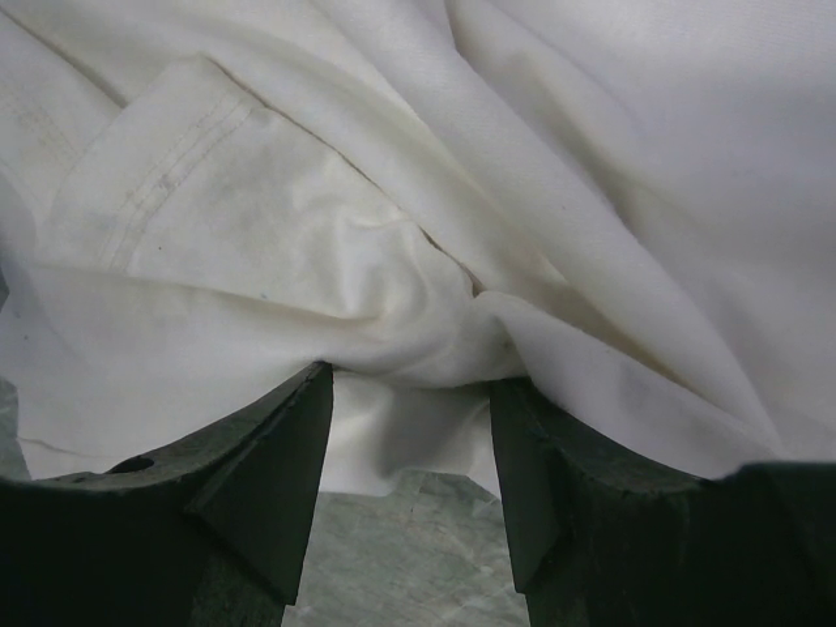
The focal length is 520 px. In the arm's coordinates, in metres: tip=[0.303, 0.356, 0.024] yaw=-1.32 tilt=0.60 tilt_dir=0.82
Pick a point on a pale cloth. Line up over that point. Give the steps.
Pale cloth: at (439, 199)
Going straight down, the gripper lands at: (410, 374)
Gap right in the image ~ 0.009 m
Gap up in the image ~ 0.051 m
Image right, in the arm's axes = (cos(yaw), sin(yaw)) = (cos(-1.32), sin(-1.32)) = (0.248, -0.969)
Image up, in the arm's axes = (-sin(yaw), cos(yaw)) = (0.969, 0.248)
Move = gap right * image right + gap up * image up = 0.009 * (0.248, -0.969) + 0.051 * (0.969, 0.248) = (0.052, 0.004) m
Goal = tip + move = (0.303, 0.356) + (0.052, 0.004) = (0.355, 0.360) m
Length of the move = sqrt(0.052**2 + 0.004**2) = 0.052 m
Lined up before moving (within 0.02 m)? 0.052 >= 0.02, so no
